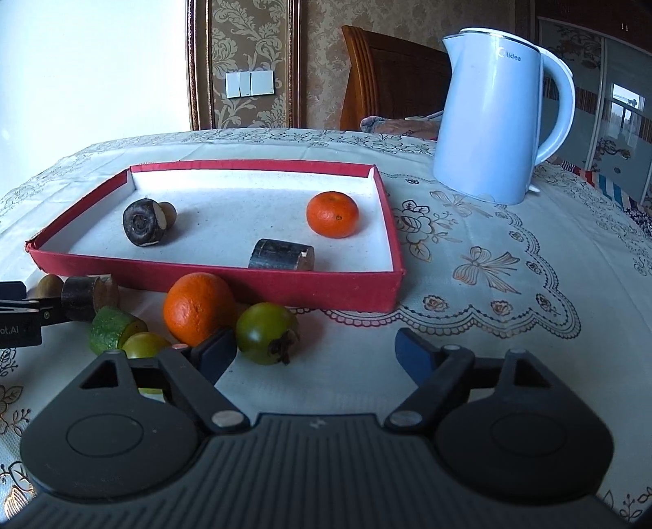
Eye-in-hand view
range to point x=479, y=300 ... 7.8 inches
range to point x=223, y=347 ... 4.7 inches
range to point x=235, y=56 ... 32.6 inches
